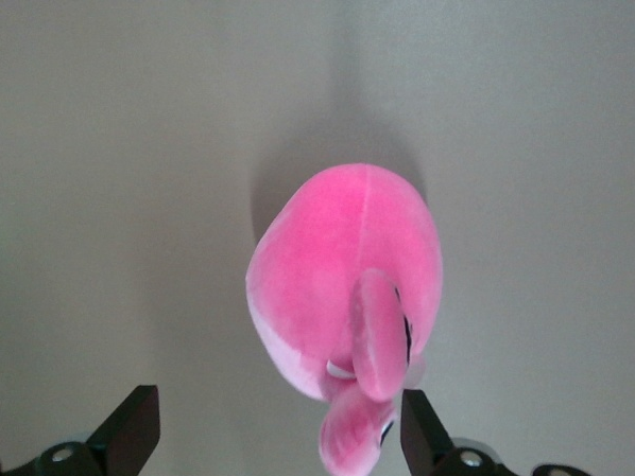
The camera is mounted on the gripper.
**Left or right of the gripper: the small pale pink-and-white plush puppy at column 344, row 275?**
Right

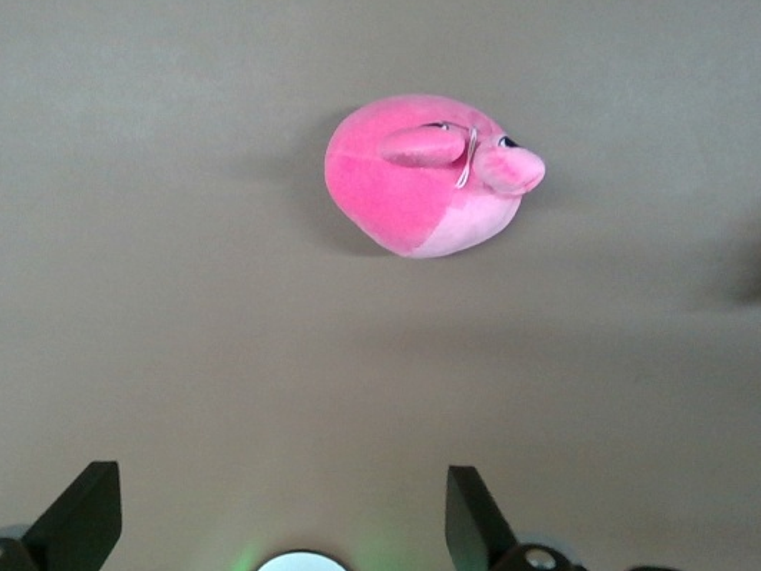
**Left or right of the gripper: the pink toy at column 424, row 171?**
Right

